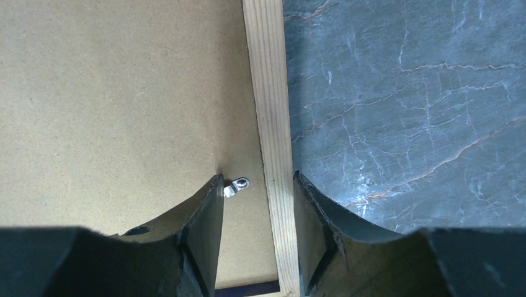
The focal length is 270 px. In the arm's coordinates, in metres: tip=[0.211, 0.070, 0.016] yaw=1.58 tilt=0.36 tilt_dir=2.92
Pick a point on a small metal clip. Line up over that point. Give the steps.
Small metal clip: pixel (240, 184)
Where the gripper would land: (258, 173)
Offset right in the image ≈ -0.010 m
Offset up in the image ≈ -0.007 m
Image right, in the arm's axes = (cos(yaw), sin(yaw)) = (cos(1.58), sin(1.58)) = (-0.009, 1.000)
Image up, in the arm's axes = (-sin(yaw), cos(yaw)) = (-1.000, -0.009)
Move = offset right × image right + offset up × image up = -0.010 × (-0.009, 1.000) + (-0.007) × (-1.000, -0.009) = (0.007, -0.010) m
New position = tip + move = (0.211, 0.070) + (0.007, -0.010) = (0.218, 0.060) m
Length of the move = √(0.007² + (-0.010)²) = 0.012 m
Lined up before moving (within 0.02 m)? 0.012 < 0.02, so yes
